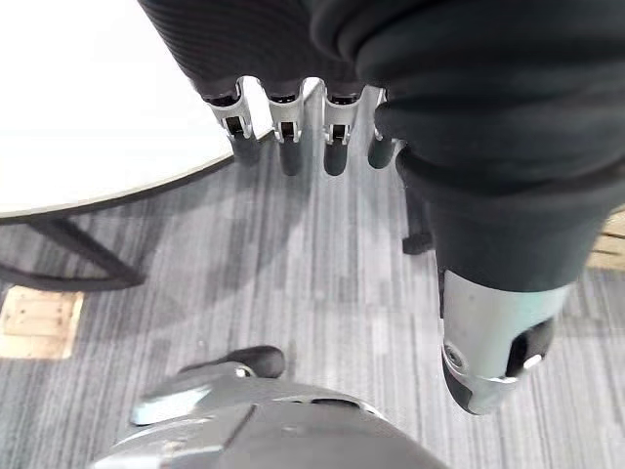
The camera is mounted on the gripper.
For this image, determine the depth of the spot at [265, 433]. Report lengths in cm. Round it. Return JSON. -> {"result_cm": 16}
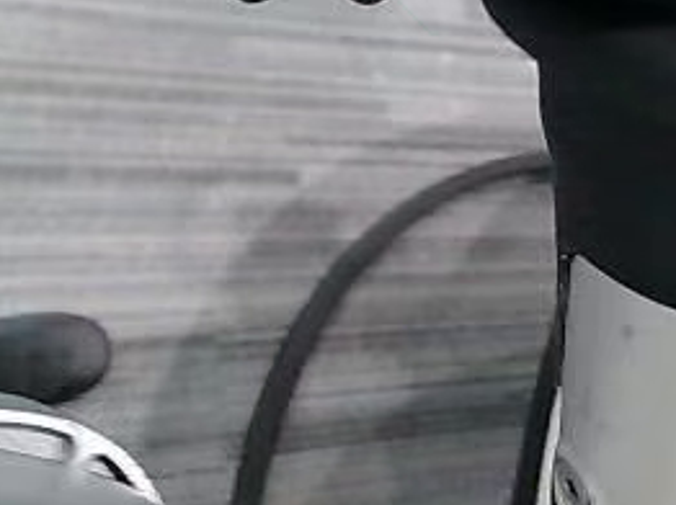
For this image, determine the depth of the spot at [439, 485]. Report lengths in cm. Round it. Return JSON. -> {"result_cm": 67}
